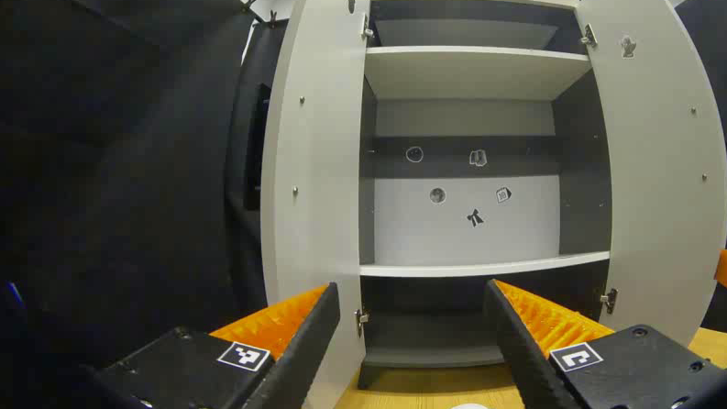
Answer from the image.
The depth of the spot at pixel (254, 292) is 96 cm.
The camera is separated from the spot at pixel (342, 350) by 37 cm.
Measured in 3D, the distance from the spot at pixel (539, 59) to the spot at pixel (605, 136) is 21 cm.
From the spot at pixel (335, 184) to the spot at pixel (346, 320) it is 23 cm.
Of the pair the spot at pixel (346, 320) and the spot at pixel (324, 188), the one farther out is the spot at pixel (346, 320).
Looking through the camera, the spot at pixel (605, 136) is about 38 cm away.
